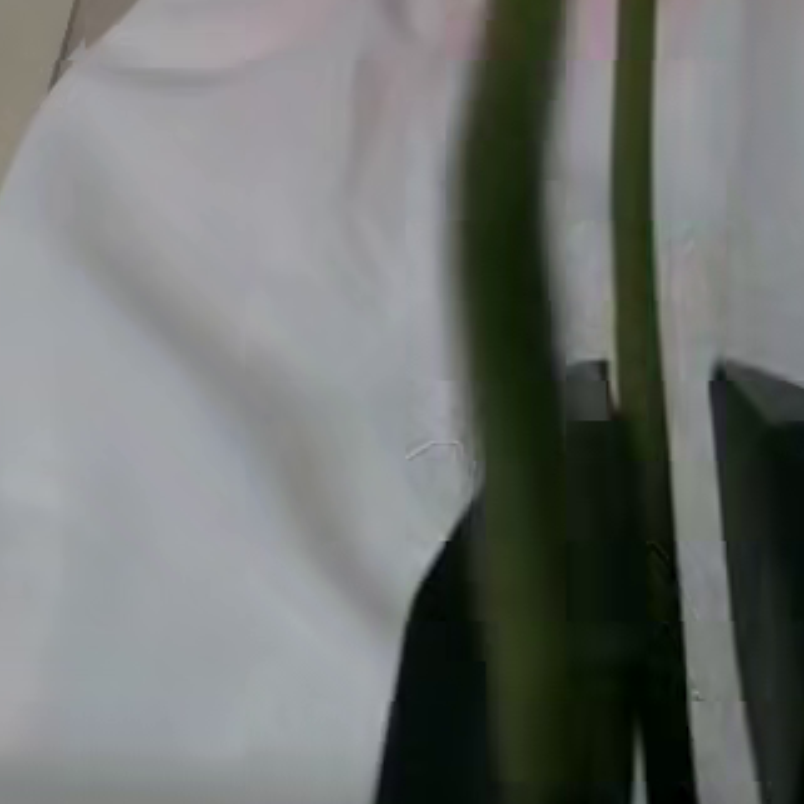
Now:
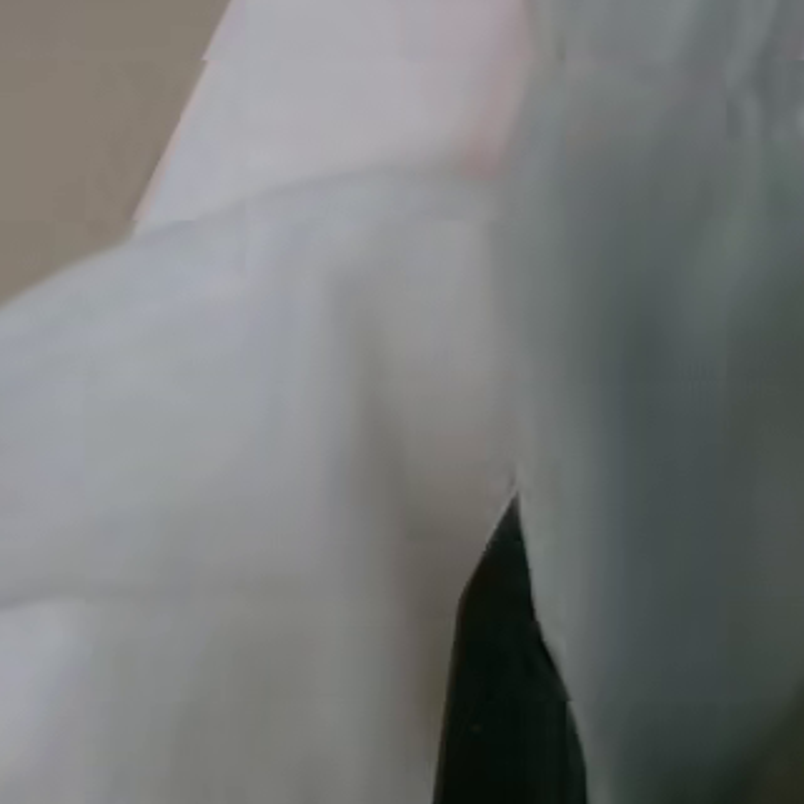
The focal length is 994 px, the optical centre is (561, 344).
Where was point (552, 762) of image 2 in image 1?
on the gripper
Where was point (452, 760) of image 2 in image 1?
on the gripper
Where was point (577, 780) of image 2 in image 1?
on the gripper
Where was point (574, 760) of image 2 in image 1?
on the gripper
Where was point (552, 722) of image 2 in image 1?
on the gripper
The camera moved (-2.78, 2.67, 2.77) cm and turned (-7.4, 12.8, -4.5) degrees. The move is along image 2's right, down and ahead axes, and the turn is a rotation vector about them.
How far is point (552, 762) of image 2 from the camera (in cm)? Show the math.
In image 1: it moves with the camera, so can't triangulate
Estimated depth ≈ 6.1 cm
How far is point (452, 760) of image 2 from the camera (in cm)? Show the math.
In image 1: it moves with the camera, so can't triangulate
Estimated depth ≈ 6.1 cm
